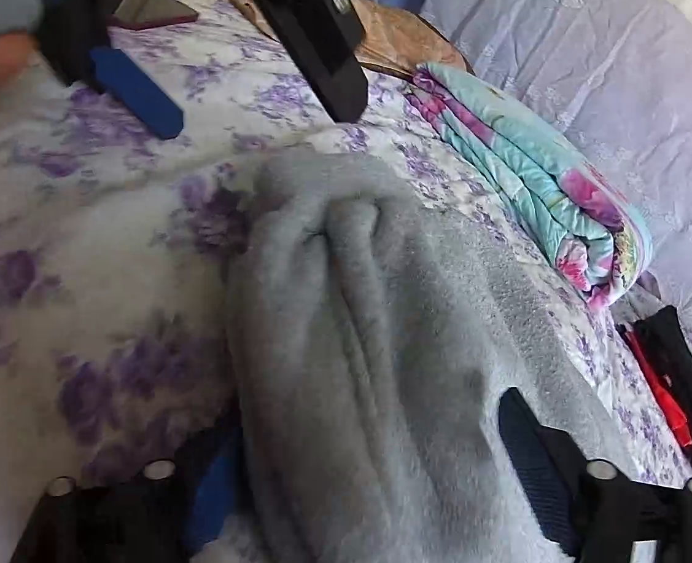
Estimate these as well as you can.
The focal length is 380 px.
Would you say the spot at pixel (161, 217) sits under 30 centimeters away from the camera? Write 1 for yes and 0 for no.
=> 1
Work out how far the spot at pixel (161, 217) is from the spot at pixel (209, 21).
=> 0.356 meters or so.
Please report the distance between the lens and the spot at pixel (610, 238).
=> Roughly 0.364 meters from the viewpoint.
